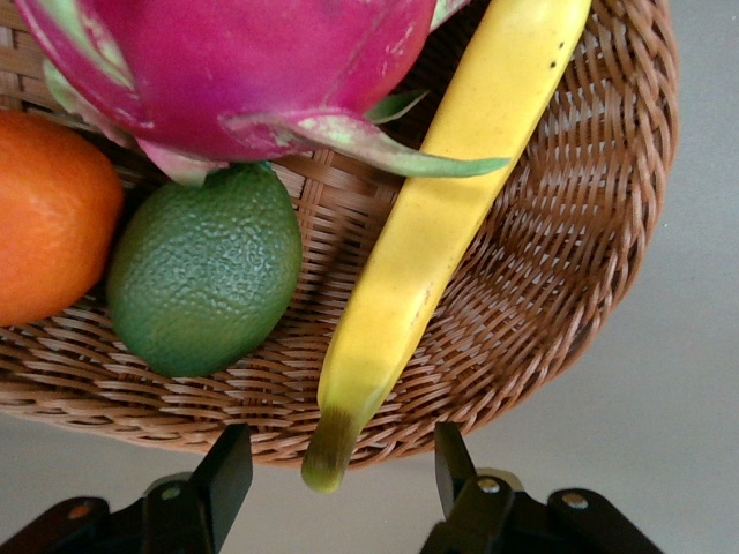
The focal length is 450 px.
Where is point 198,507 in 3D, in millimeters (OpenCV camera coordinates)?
(-42, 55, 106)

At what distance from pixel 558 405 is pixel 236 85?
274mm

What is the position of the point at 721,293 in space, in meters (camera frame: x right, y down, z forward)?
(0.221, 0.009, 0.280)

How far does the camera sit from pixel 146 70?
0.10 meters

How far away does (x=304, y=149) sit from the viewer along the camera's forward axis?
122 millimetres

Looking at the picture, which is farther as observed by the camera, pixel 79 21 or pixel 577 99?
pixel 577 99

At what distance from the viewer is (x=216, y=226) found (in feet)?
0.48

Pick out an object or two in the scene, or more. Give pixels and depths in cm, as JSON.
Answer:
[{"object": "green fruit", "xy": [203, 289], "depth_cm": 14.8}, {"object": "basket", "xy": [601, 232], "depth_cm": 17.8}, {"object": "orange fruit", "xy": [45, 219], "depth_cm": 13.0}, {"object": "yellow banana", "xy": [450, 219], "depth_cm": 17.0}, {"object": "magenta dragon fruit", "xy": [231, 69], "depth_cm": 9.4}]

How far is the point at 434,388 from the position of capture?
199 mm

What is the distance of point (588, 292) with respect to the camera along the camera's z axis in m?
0.18

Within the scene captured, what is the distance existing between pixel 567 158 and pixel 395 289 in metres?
0.09

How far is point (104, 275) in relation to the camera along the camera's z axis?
0.536 feet

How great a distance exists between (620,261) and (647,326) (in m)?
0.14

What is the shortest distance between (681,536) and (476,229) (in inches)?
14.05

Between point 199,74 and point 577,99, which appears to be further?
point 577,99

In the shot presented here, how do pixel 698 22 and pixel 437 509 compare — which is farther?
pixel 437 509

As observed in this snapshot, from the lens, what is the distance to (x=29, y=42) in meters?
0.16

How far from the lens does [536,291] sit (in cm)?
19.6
